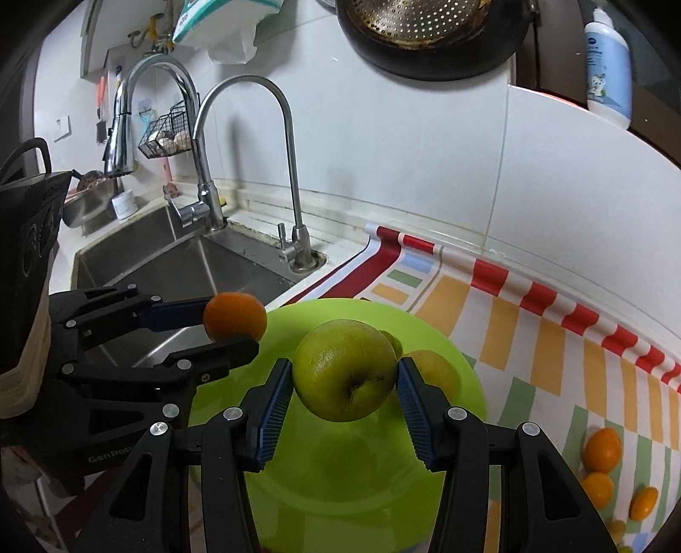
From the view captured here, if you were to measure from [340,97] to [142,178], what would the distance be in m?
0.86

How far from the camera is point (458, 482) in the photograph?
0.05 metres

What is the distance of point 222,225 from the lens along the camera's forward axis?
0.50 metres

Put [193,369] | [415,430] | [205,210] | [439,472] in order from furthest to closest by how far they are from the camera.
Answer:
[205,210]
[439,472]
[193,369]
[415,430]

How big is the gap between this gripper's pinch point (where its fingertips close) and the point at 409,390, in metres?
0.04

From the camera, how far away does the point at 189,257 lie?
18.34 inches

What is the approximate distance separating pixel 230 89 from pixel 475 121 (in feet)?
1.56

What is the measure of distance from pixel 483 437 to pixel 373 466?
4.44 inches

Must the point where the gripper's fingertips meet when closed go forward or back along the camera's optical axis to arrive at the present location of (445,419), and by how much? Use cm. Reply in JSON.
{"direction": "back", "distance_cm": 5.7}

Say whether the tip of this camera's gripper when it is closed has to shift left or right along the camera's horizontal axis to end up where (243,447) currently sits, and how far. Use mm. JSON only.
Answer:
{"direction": "left", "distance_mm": 32}

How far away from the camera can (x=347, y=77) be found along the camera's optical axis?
0.856ft

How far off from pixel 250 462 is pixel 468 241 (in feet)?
1.04

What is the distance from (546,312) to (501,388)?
0.13 m

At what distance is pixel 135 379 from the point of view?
3.13 inches

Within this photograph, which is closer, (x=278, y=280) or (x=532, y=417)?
(x=532, y=417)

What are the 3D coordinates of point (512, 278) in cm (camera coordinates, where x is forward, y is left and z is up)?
(25.5, -19.1, 1.6)

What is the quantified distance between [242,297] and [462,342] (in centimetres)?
20.0

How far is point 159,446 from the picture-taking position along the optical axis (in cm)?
5.4

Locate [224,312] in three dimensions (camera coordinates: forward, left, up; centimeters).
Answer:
(14.3, 7.1, -1.1)

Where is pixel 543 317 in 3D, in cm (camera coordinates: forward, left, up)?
(24.9, -24.1, -3.0)

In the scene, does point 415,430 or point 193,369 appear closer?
point 415,430

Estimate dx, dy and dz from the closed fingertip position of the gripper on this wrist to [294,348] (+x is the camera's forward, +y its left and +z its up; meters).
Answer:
(0.093, 0.044, -0.011)

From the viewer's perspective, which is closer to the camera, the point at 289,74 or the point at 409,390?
the point at 409,390

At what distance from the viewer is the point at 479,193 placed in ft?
0.84

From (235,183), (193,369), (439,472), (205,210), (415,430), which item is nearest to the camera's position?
(415,430)

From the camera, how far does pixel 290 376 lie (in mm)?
110

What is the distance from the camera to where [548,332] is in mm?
232
